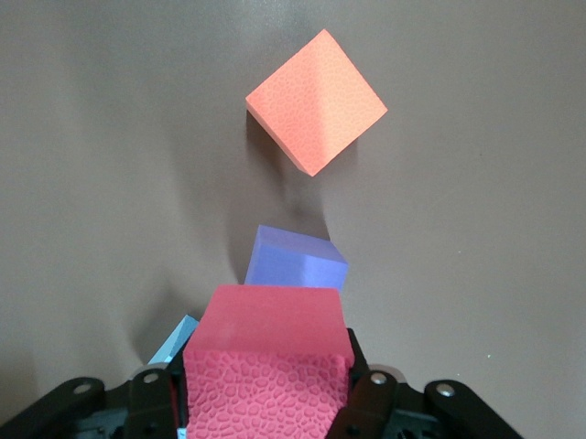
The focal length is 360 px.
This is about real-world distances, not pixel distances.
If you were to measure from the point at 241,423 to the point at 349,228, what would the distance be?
0.190m

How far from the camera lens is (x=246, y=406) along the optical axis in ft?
0.387

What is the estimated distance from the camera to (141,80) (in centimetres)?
24.8

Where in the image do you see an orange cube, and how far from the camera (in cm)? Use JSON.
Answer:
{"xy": [316, 101], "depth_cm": 20.4}

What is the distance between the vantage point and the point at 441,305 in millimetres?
313

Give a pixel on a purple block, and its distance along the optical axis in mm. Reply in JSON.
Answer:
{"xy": [295, 262], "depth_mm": 226}

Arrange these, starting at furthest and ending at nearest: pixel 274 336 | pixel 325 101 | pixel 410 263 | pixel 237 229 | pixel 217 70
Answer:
1. pixel 410 263
2. pixel 237 229
3. pixel 217 70
4. pixel 325 101
5. pixel 274 336

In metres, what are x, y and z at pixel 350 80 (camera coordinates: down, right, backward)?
(-0.082, 0.031, -0.203)

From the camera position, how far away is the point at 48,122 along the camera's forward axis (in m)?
0.247

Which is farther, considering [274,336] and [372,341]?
[372,341]

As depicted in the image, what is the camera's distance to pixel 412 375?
0.325 m

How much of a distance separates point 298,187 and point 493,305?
0.685 ft

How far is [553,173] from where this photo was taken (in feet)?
0.974

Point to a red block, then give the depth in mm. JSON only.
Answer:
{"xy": [265, 361], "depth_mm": 116}

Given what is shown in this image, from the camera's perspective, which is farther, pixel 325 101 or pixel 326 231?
pixel 326 231

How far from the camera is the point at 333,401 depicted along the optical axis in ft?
0.389

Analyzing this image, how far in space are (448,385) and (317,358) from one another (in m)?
0.041

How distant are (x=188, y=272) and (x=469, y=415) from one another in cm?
22.9

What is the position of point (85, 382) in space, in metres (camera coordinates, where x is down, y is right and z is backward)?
(0.048, -0.064, -0.107)

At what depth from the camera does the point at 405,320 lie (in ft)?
1.023
